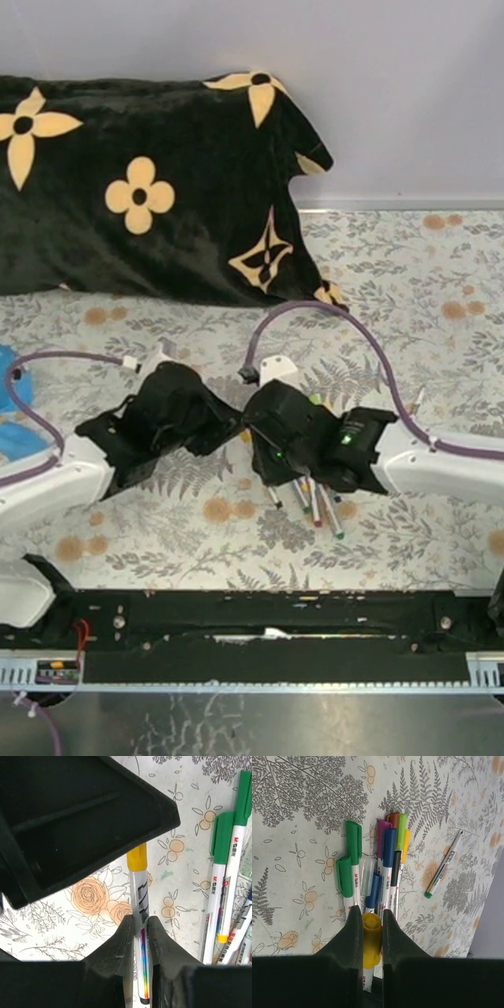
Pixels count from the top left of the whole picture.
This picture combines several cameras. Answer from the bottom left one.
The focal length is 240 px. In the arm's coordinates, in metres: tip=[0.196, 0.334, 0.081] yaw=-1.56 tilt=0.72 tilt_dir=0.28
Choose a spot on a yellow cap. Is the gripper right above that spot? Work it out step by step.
Yellow cap: at (136, 857)
Spot straight below the gripper: (162, 896)
Error right in the image: about 0.002 m
Error up in the image: about 0.040 m
Image right, in the arm's axes = (cos(yaw), sin(yaw)) = (cos(-1.56), sin(-1.56)) = (0.011, -1.000)
Image up, in the arm's axes = (-sin(yaw), cos(yaw)) = (1.000, 0.011)
Move = error right * image right + error up * image up = 0.002 * (0.011, -1.000) + 0.040 * (1.000, 0.011) = (0.040, -0.002) m
Target = tip + move = (0.196, 0.334) + (0.040, -0.002) = (0.236, 0.332) m
Length of the move = sqrt(0.040^2 + (-0.002)^2) = 0.040 m
Lined up (within 0.02 m)? 0.040 >= 0.02, so no
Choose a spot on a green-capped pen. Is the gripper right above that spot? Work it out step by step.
Green-capped pen: at (237, 845)
Spot straight below the gripper: (162, 896)
Error right in the image: about 0.062 m
Error up in the image: about 0.046 m
Image right, in the arm's axes = (cos(yaw), sin(yaw)) = (cos(-1.56), sin(-1.56)) = (0.011, -1.000)
Image up, in the arm's axes = (-sin(yaw), cos(yaw)) = (1.000, 0.011)
Move = error right * image right + error up * image up = 0.062 * (0.011, -1.000) + 0.046 * (1.000, 0.011) = (0.047, -0.061) m
Target = tip + move = (0.196, 0.334) + (0.047, -0.061) = (0.243, 0.273) m
Length of the move = sqrt(0.047^2 + (-0.061)^2) = 0.077 m
Lined up (within 0.02 m)? 0.077 >= 0.02, so no
